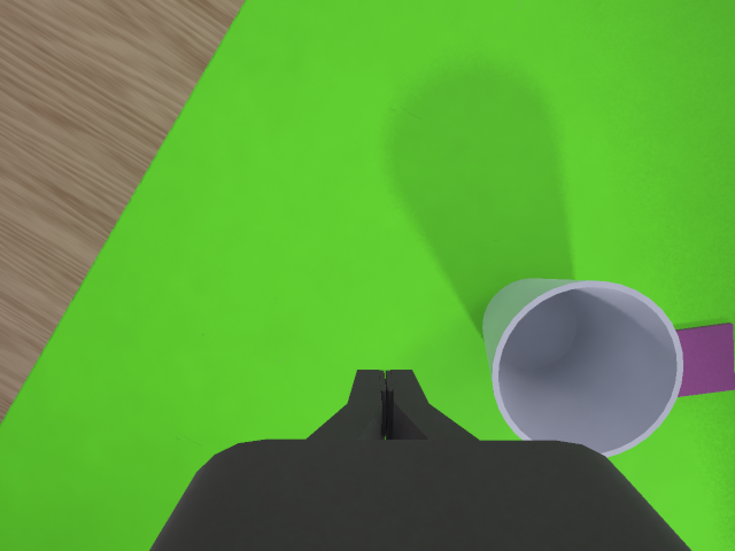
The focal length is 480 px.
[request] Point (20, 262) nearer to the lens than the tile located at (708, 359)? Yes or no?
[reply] no
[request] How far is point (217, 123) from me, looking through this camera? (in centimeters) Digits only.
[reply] 30.6
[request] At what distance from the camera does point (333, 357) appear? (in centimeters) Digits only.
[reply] 32.8
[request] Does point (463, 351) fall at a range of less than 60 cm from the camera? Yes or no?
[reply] yes
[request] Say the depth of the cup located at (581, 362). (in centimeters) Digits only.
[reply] 30.2
